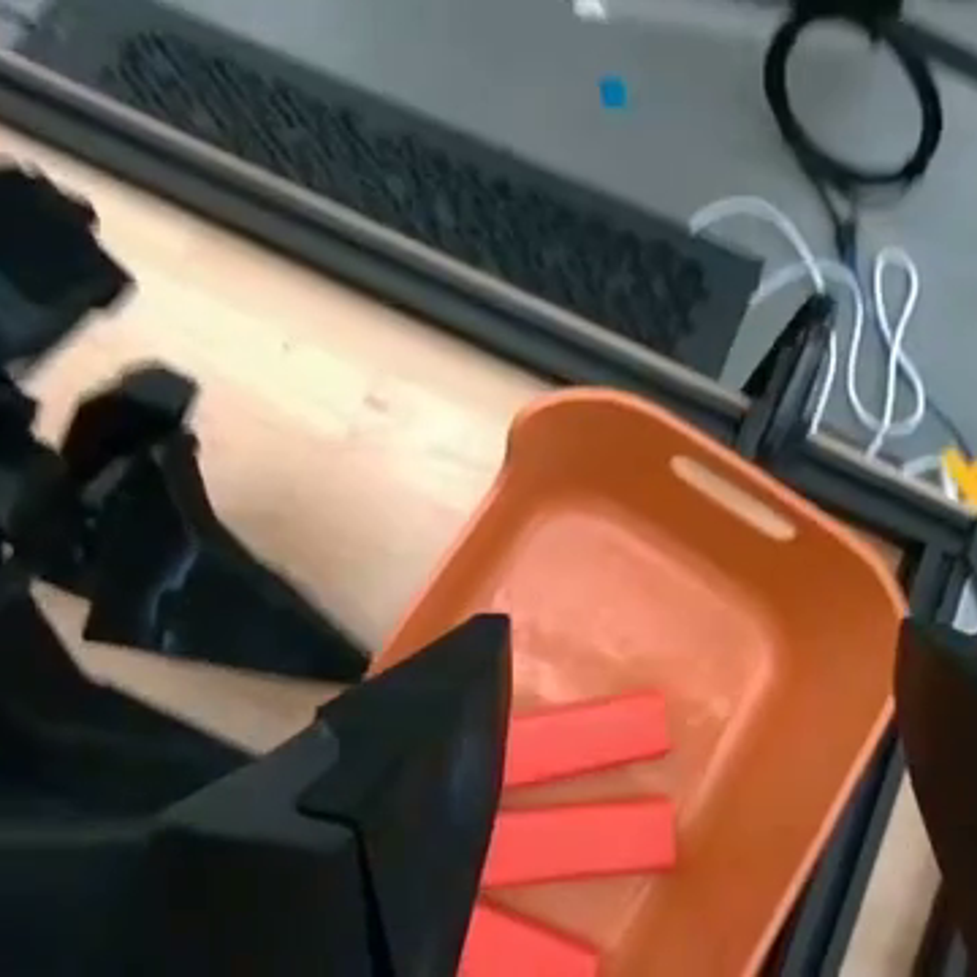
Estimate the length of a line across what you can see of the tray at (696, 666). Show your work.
Actual size ≈ 14.5 cm
Edge pixels: (434, 575), (839, 809)
Apparent size = √((839 - 434)² + (809 - 575)²) = 468 px
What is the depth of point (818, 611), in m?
0.307
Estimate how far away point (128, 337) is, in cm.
34.1
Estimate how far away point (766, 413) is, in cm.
33.1
